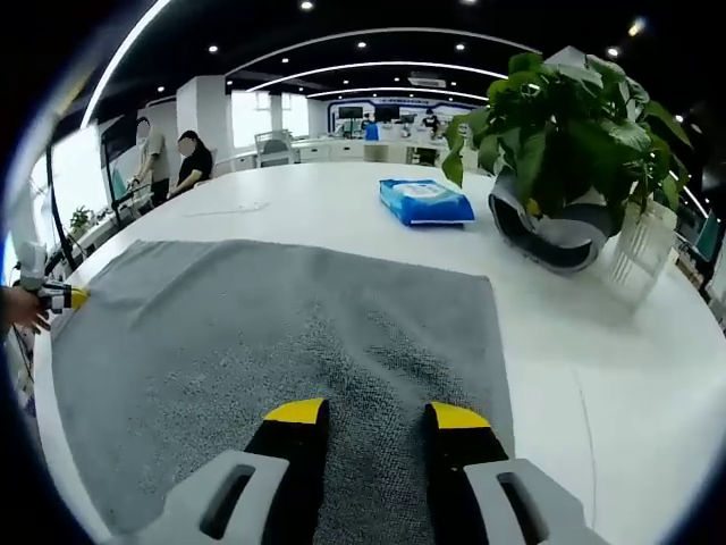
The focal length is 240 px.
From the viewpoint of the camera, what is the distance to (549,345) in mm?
151

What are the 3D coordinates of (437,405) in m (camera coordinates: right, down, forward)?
(0.030, 0.055, 0.101)

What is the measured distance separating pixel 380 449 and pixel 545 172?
0.258 m

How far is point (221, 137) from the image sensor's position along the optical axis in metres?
2.927

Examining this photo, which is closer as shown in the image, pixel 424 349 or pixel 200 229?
pixel 424 349

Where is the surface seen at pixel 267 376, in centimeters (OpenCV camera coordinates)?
(-6.5, 5.3, 13.1)

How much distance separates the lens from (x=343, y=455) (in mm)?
90

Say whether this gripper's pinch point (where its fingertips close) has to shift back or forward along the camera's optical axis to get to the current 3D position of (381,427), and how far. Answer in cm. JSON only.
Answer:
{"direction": "back", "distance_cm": 2.6}

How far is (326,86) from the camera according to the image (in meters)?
4.502

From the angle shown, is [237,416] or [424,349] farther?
[424,349]

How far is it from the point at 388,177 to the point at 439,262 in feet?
1.440

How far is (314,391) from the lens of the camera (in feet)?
0.406

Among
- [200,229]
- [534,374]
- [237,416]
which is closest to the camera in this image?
[237,416]

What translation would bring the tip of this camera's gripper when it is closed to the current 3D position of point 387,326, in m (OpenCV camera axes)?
(-0.001, -0.030, 0.038)

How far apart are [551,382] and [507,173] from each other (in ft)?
0.759

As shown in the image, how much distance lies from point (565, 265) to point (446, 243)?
0.518 feet

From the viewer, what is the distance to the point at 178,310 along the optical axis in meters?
0.171

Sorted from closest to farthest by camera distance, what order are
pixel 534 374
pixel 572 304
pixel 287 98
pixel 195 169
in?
pixel 534 374 < pixel 572 304 < pixel 195 169 < pixel 287 98

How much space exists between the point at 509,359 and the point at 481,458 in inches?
4.06

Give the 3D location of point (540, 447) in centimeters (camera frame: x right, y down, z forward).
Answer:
(9.7, 9.1, 9.0)

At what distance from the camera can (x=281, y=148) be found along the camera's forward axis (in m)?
2.188

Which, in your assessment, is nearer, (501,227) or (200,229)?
(501,227)

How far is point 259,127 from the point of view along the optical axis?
414.8 centimetres

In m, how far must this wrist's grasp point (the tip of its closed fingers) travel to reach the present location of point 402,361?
0.019

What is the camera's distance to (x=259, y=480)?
4.5cm

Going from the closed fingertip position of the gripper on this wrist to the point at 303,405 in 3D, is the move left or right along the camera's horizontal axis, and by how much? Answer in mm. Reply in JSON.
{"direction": "left", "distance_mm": 43}

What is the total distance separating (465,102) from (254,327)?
6712 mm
